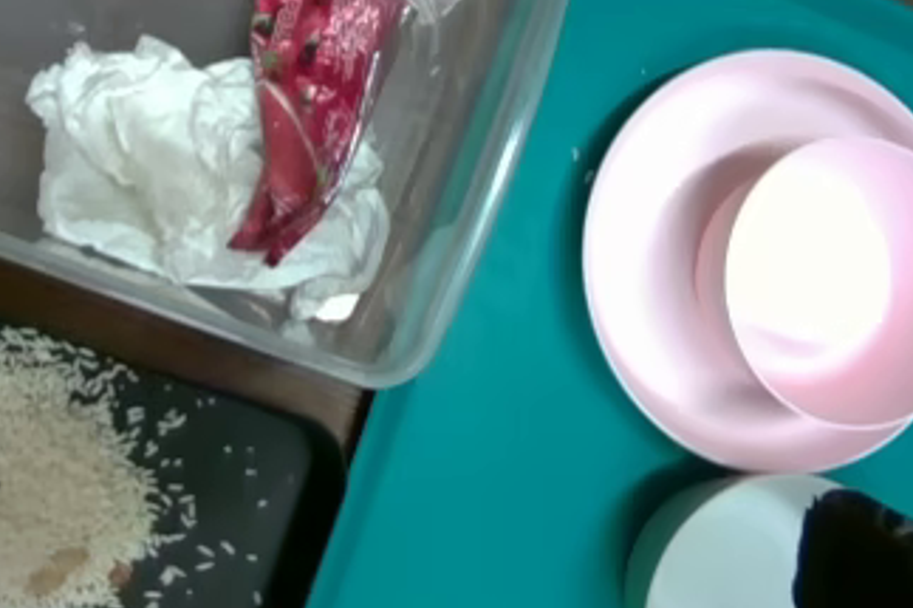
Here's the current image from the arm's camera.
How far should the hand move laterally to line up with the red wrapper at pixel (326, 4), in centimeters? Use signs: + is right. -1.5
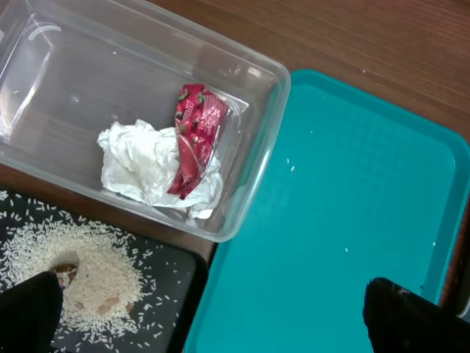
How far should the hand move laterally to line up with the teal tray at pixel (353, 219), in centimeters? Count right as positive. 18.4
